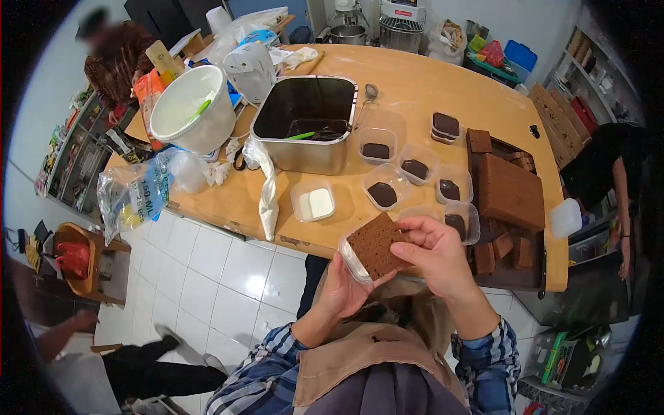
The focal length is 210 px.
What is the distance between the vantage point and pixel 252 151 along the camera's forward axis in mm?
396

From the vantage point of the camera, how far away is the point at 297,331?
0.315 metres

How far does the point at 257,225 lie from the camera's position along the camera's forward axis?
412 mm

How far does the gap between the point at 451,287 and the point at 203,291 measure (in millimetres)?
1321

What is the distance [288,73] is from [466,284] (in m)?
0.672

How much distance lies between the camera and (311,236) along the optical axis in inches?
15.70

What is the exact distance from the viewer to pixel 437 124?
0.408 m

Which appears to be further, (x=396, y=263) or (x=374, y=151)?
(x=374, y=151)

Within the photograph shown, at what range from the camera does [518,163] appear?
0.331 meters

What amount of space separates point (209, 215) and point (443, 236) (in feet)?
1.517

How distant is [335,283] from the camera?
27.6 centimetres

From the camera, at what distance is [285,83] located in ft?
1.481

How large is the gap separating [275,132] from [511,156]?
1.836ft

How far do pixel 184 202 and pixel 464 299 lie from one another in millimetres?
608

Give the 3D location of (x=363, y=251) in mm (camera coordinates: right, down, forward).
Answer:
(36, 51, 246)

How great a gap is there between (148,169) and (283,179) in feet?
0.935

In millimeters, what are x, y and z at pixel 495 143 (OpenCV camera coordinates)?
(413, -167, 401)

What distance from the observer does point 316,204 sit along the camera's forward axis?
0.411 meters

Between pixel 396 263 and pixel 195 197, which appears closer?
pixel 396 263

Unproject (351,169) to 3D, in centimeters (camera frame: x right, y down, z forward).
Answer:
(4.0, -8.1, 43.5)
